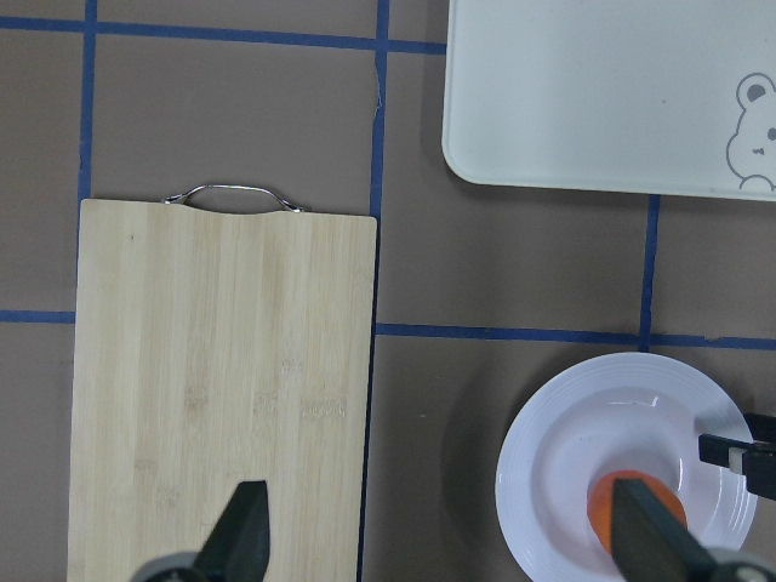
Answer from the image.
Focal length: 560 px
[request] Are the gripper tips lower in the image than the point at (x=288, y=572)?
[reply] No.
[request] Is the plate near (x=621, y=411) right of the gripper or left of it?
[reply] In the photo, the plate near (x=621, y=411) is found to the right of the gripper.
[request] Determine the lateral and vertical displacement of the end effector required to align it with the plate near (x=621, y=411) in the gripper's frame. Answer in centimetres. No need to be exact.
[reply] To line the gripper up with the plate near (x=621, y=411) in its own frame, it should move 18 centimetres to the right and 8 centimetres down.
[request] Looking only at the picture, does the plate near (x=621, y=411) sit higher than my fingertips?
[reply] Yes.
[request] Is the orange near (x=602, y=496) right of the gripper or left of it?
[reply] In the photo, the orange near (x=602, y=496) is found to the right of the gripper.
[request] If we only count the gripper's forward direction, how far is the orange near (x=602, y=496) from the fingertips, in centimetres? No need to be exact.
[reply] Depth-wise, along the approach, the orange near (x=602, y=496) lies in front of the fingers by 30 centimetres.
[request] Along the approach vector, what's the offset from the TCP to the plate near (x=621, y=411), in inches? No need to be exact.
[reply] The forward offset of the plate near (x=621, y=411) from the gripper's fingertips along the gripper's axis is 13 inches.
